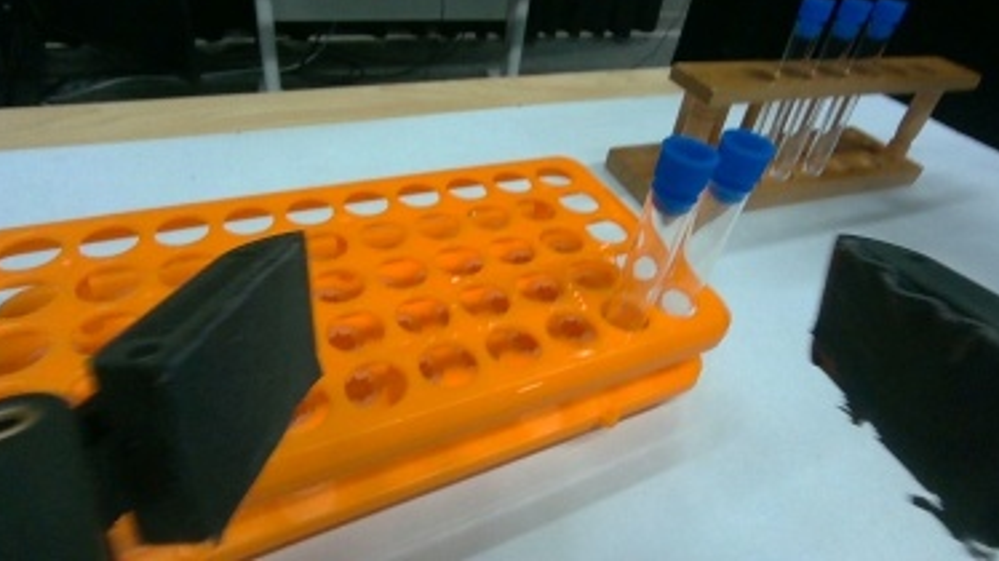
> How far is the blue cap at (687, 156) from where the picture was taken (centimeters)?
16.3 centimeters
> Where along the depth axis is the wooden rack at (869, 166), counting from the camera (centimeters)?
42.2 centimeters
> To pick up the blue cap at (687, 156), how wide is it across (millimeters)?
13 millimeters
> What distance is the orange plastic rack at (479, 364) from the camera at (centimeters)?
17.9 centimeters
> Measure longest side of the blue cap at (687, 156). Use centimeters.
2.2 centimeters
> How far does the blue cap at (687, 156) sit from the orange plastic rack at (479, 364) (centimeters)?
8.7 centimeters
